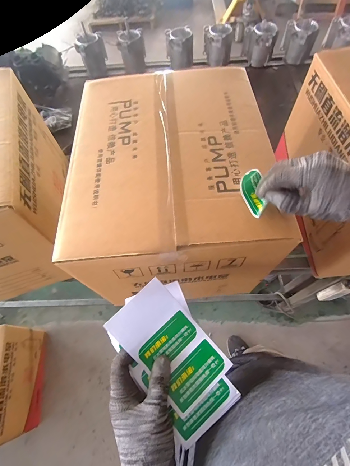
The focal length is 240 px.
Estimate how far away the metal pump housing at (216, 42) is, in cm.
109.5
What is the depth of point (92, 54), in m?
1.058
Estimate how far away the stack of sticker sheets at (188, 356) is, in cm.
32.6
